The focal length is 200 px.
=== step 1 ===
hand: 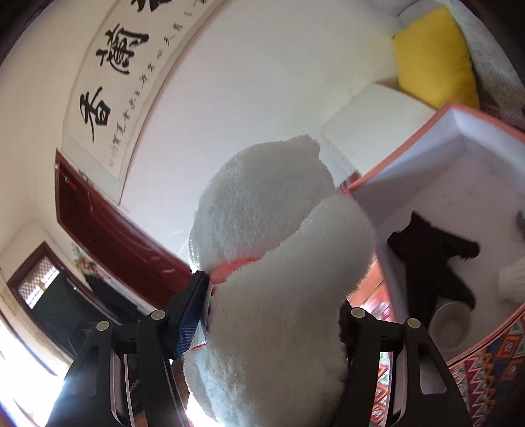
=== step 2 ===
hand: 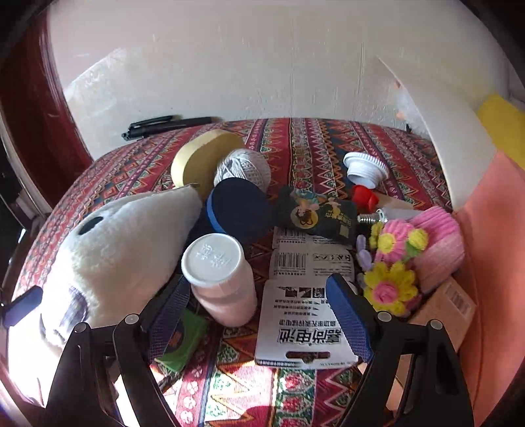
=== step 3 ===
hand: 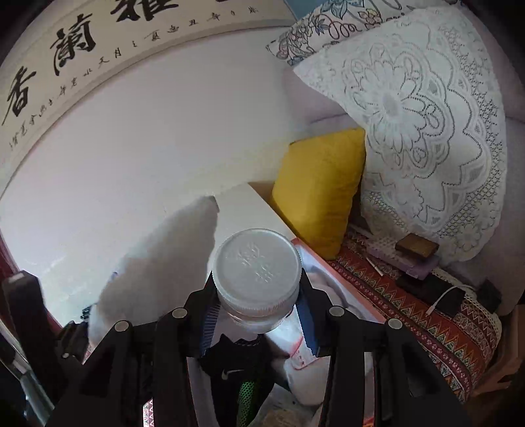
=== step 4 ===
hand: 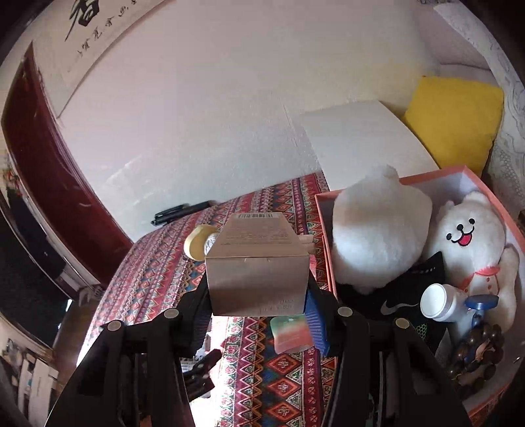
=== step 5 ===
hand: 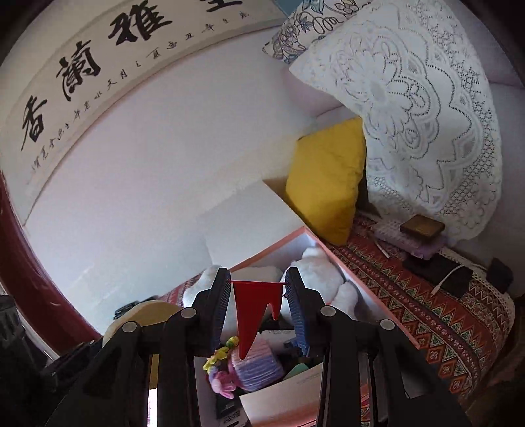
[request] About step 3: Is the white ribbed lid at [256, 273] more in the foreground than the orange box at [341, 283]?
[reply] Yes
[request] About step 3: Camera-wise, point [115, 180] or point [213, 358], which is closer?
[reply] Of point [115, 180] and point [213, 358], the camera is closer to point [213, 358].
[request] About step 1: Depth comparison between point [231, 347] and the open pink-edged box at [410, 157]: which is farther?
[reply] In terms of distance to the camera, between point [231, 347] and the open pink-edged box at [410, 157] the larger belongs to the open pink-edged box at [410, 157].
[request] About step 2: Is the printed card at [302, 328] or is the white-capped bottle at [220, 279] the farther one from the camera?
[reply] Between the printed card at [302, 328] and the white-capped bottle at [220, 279], the greater distance from the camera belongs to the printed card.
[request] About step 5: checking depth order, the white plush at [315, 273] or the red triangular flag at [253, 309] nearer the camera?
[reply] Of the white plush at [315, 273] and the red triangular flag at [253, 309], the lower depth value goes to the red triangular flag.
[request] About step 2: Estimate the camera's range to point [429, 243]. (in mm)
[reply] The distance from the camera to point [429, 243] is 110 mm.
